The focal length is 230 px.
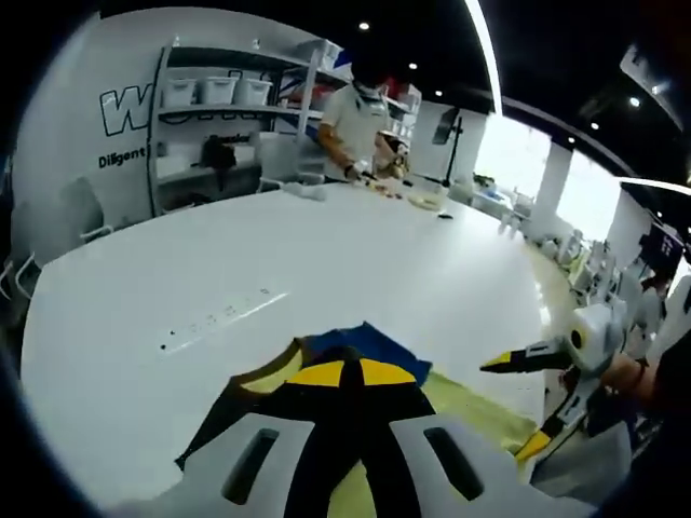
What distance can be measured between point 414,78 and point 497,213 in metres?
3.953

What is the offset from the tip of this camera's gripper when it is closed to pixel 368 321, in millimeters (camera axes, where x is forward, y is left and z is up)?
(288, -36, -64)

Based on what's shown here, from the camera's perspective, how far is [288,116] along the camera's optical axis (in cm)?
243.9

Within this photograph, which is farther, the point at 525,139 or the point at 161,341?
the point at 525,139

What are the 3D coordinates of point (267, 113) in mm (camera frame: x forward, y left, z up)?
(2251, 1019, 1771)

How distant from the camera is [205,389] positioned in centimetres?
22.7

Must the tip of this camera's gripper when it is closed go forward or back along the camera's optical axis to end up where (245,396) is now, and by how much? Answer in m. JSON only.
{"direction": "forward", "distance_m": 0.111}

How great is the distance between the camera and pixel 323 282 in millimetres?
490

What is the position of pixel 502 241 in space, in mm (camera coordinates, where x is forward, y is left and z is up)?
(1039, -820, 96)

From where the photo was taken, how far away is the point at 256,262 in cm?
50.1

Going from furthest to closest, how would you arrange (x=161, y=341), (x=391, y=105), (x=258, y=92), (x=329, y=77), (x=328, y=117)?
(x=391, y=105), (x=329, y=77), (x=258, y=92), (x=328, y=117), (x=161, y=341)

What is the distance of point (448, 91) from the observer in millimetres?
4099

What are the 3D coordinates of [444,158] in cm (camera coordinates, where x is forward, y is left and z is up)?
(493.8, -231.2, 249.6)

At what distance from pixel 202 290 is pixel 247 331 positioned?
0.147 metres

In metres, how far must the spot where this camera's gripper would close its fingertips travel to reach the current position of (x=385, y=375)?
0.040

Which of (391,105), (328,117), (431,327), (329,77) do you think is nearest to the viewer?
(431,327)

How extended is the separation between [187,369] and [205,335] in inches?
2.87

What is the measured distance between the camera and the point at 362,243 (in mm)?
687

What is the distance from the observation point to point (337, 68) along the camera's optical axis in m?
2.450

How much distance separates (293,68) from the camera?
180.2 cm

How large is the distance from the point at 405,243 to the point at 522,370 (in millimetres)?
569

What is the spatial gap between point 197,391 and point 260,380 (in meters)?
0.097

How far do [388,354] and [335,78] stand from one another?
2.797 metres

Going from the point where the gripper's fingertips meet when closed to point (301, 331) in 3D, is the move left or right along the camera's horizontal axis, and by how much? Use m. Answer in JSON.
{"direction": "left", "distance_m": 0.079}

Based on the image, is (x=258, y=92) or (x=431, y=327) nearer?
(x=431, y=327)

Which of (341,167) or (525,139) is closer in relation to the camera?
(341,167)

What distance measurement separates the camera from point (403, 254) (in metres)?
0.675
